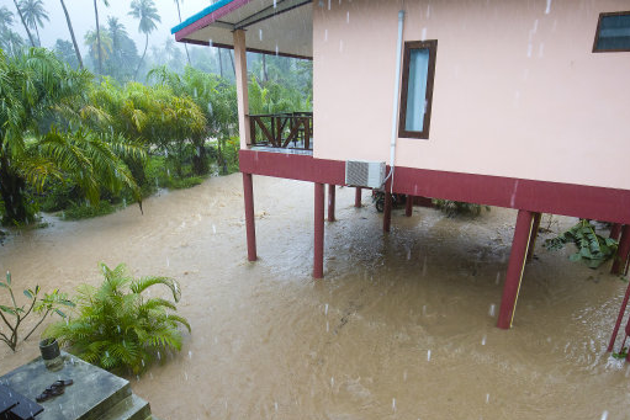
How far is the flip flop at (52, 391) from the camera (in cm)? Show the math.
Endpoints: (35, 399), (65, 387)
Real size ~ 37.6 cm
Size in the image = sqrt((65 - 35)**2 + (399 - 387)**2) = 32 px
Focal length ~ 380 px
Distance from the camera = focal length * real size / size in the image = 380 * 37.6 / 32 = 446.5 cm
